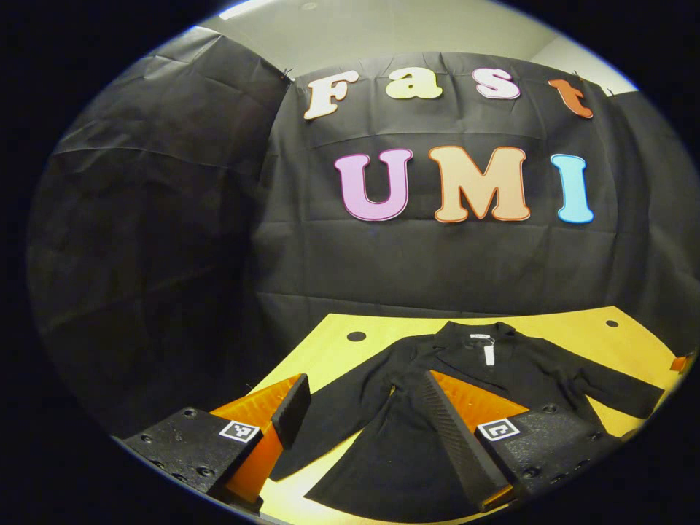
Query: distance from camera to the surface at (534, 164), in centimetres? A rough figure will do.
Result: Around 52 cm.
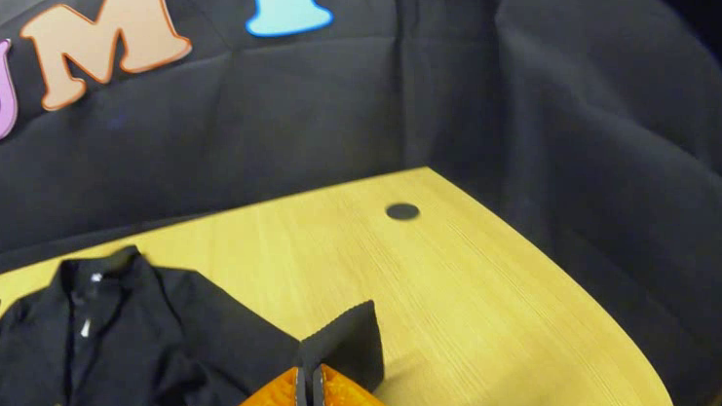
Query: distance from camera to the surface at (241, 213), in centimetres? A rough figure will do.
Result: Around 54 cm.
